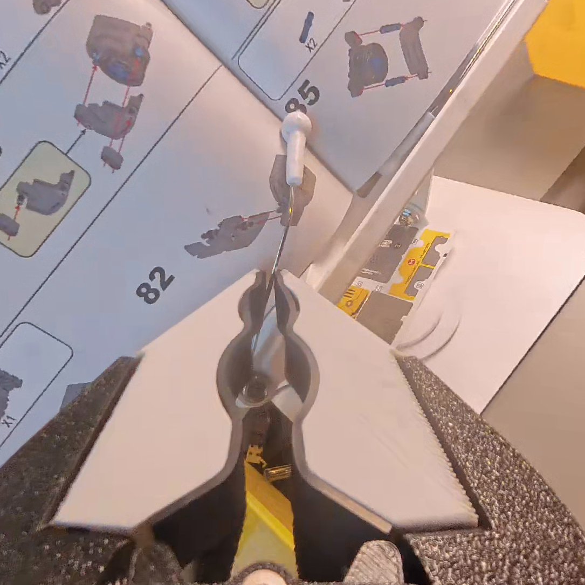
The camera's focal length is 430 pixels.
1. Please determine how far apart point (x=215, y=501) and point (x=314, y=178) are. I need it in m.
0.116
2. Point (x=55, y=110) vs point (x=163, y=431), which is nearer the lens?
point (x=163, y=431)
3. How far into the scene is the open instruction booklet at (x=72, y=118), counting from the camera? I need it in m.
0.122
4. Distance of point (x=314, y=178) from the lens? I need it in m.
0.155
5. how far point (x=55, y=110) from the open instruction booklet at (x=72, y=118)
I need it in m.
0.004
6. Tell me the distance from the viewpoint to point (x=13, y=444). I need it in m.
0.131
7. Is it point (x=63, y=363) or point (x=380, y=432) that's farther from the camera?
point (x=63, y=363)
